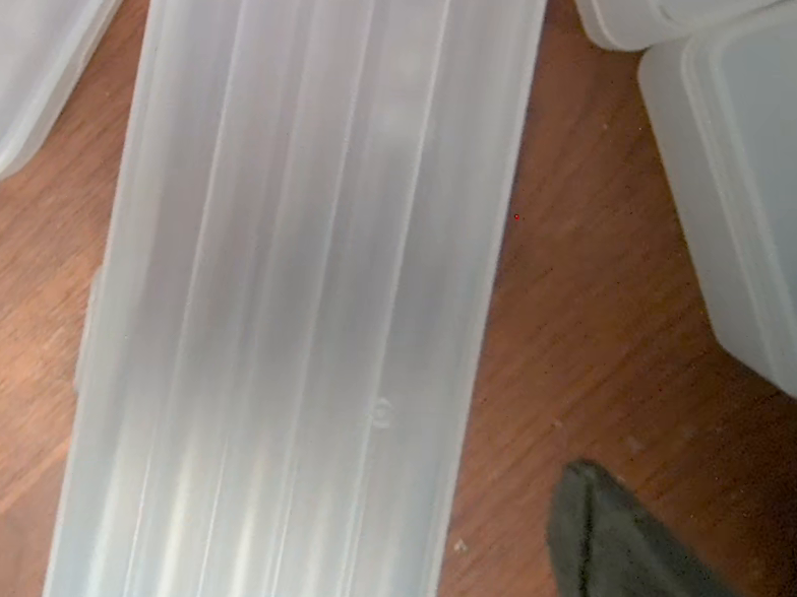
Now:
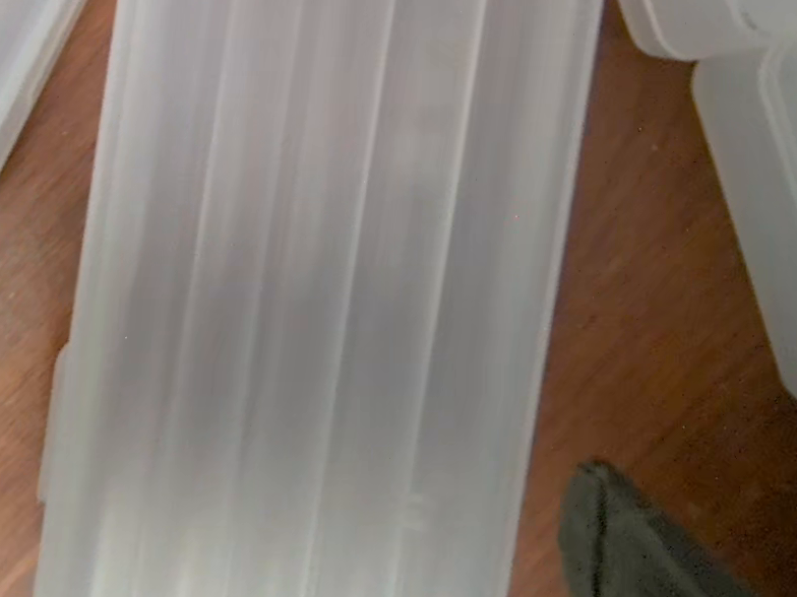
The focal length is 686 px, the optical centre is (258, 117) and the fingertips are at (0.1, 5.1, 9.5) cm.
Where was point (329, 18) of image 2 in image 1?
[323, 1]
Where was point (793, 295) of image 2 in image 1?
[714, 255]
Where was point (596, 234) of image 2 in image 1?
[551, 198]
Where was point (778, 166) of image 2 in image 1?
[697, 139]
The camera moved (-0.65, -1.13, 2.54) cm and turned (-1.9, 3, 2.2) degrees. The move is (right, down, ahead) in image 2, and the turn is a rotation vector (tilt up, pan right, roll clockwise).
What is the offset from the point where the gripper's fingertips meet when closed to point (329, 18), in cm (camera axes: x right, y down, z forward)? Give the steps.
In image 1: (323, 1)
Lens distortion: small
With the camera's turn undone = (323, 1) rotated by (1.9, -3, -2.2) degrees = (282, -24)
Disparity in x = 282 - 329 = -47 px
Pixels from centre = 282 - 258 = 24 px
Depth = (focal length * move right - pixels from centre * move ahead) / disparity = (686 * (-0.65) - 24 * 2.54) / (-47) = (-445.9 - 60.96) / (-47) = -506.86 / (-47) = 10.8 cm
Right of the camera ~ 1.1 cm
Down from the camera ~ -1.4 cm
From the fingertips = (right, down, depth) - fingertips = (1.1, -1.4, 10.8) - (0.1, 5.1, 9.5) = (1.0, -6.5, 1.3) cm
Between the fingers? no
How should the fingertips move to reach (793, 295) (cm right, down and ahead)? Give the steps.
In image 1: (714, 255)
Lens distortion: small
With the camera's turn undone = (714, 255) rotated by (1.9, -3, -2.2) degrees = (666, 211)
Disparity in x = 666 - 793 = -127 px
Pixels from centre = 666 - 258 = 408 px
Depth = (focal length * move right - pixels from centre * move ahead) / disparity = (686 * (-0.65) - 408 * 2.54) / (-127) = (-445.9 - 1036.32) / (-127) = -1482.22 / (-127) = 11.7 cm
Right of the camera ~ 9.2 cm
Down from the camera ~ 2.9 cm
From the fingertips = (right, down, depth) - fingertips = (9.2, 2.9, 11.7) - (0.1, 5.1, 9.5) = (9.1, -2.2, 2.2) cm
Between the fingers? no
